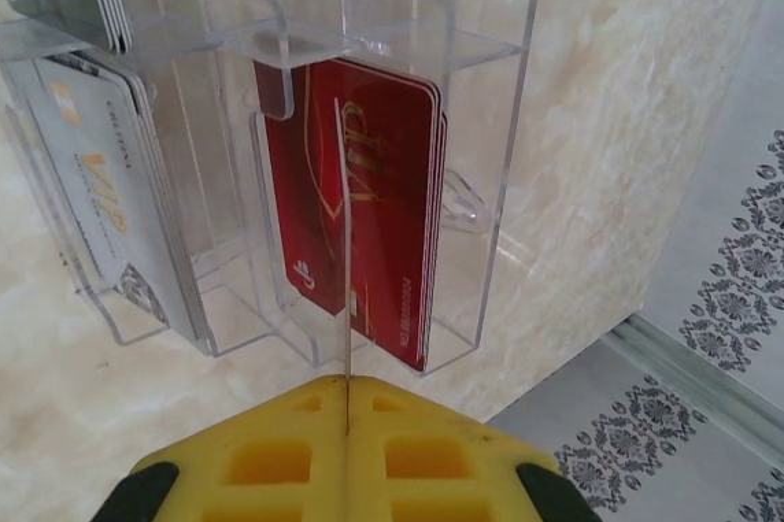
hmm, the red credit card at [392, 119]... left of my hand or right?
The red credit card at [392, 119]? right.

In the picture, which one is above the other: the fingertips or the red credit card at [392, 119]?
In the picture, the red credit card at [392, 119] is above the fingertips.

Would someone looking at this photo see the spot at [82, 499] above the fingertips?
No.

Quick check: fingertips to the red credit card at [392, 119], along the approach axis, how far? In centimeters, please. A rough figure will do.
Approx. 5 centimeters.

